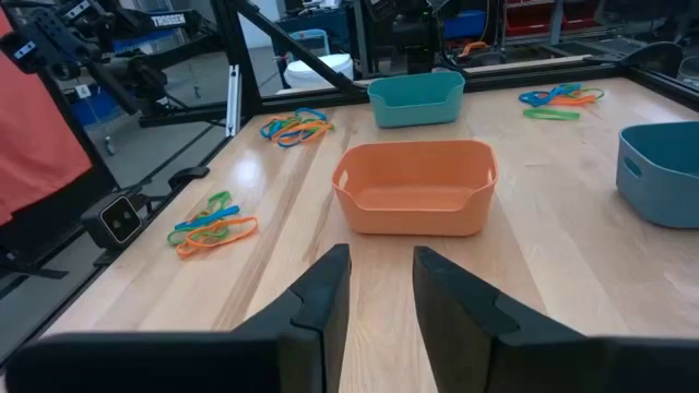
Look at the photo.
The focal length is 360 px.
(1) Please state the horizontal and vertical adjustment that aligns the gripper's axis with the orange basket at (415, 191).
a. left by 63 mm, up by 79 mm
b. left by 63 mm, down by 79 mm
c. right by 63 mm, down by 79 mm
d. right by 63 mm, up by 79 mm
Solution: c.
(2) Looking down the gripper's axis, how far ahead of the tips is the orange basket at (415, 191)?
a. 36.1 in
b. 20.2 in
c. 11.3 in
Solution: c.
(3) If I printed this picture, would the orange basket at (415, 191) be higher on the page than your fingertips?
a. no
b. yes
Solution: b.
